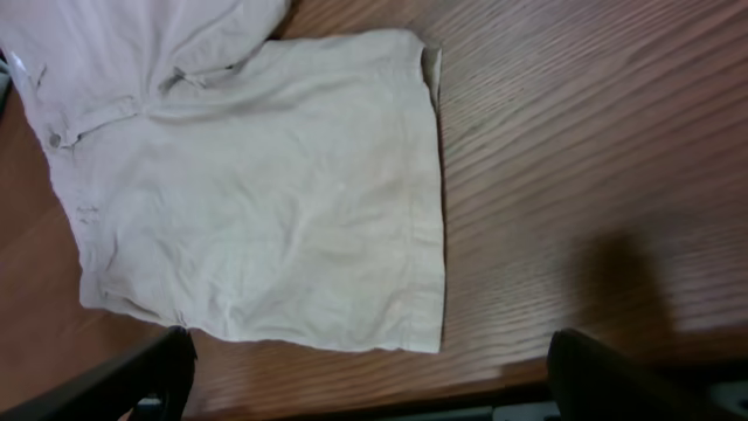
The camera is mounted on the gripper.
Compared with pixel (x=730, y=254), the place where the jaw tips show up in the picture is lower.
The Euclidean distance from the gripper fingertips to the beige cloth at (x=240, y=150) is 318 mm.
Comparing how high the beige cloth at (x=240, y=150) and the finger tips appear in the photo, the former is higher.
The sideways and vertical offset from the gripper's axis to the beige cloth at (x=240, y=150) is 130 mm left and 30 mm down.
